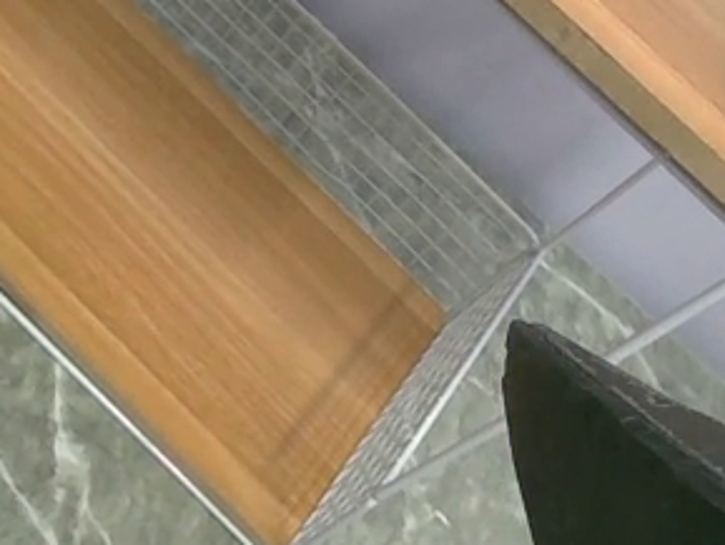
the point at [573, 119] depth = 0.678 m.
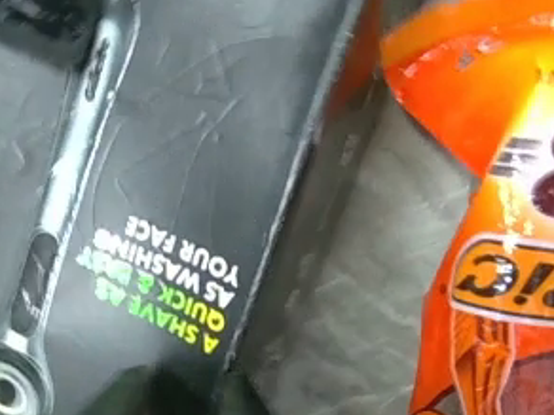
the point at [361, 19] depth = 0.127 m.
